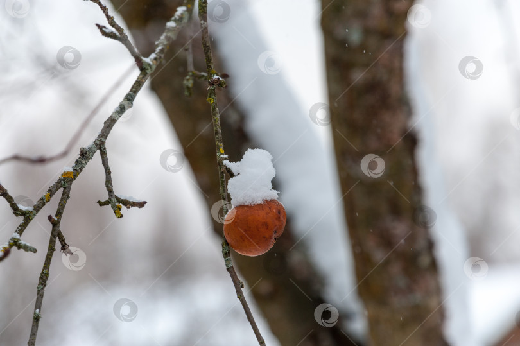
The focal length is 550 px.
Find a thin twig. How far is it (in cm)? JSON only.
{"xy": [109, 183], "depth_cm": 44.2}
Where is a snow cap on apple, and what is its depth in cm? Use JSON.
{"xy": [251, 178], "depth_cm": 45.6}
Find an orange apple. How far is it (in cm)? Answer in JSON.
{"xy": [255, 227], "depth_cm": 45.3}
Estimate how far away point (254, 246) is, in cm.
45.3
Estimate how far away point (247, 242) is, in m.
0.449
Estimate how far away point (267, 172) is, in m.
0.470
